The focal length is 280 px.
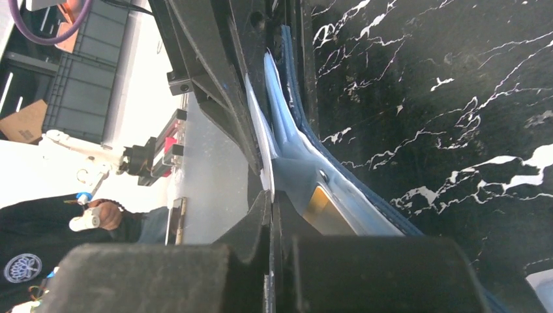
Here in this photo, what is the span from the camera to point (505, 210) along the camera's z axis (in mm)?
159

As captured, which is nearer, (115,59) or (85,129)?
(85,129)

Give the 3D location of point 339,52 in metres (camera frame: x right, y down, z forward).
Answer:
(0.067, -0.115, 0.304)

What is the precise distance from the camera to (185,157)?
74.9 centimetres

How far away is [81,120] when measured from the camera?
195.4 cm

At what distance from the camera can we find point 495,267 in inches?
6.23

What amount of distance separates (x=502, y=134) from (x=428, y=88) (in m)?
0.062

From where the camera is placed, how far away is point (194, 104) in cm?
77.5

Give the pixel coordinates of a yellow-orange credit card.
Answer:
(319, 201)

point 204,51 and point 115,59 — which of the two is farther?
point 115,59

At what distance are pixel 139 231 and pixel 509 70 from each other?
3.879ft

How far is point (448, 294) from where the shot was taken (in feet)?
0.099

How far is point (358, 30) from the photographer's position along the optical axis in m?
0.285

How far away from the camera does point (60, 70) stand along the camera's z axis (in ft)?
6.482

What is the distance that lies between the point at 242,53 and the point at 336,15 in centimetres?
21.8

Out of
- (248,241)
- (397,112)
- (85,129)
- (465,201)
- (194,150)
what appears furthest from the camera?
(85,129)

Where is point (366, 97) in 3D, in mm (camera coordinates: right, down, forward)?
(83, -57, 260)

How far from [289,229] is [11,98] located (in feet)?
9.089
